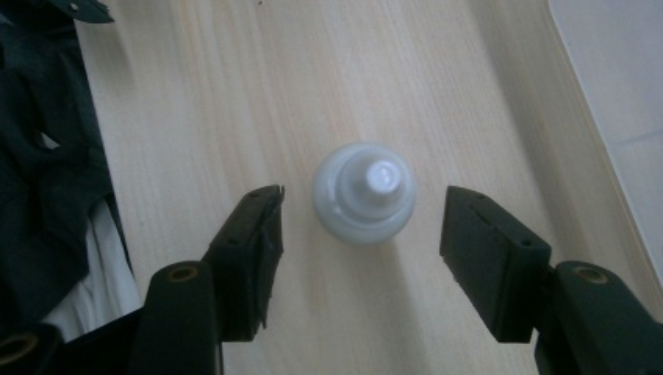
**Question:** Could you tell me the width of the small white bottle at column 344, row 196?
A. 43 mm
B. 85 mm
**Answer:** A

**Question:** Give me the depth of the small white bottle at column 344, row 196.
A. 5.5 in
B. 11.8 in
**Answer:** A

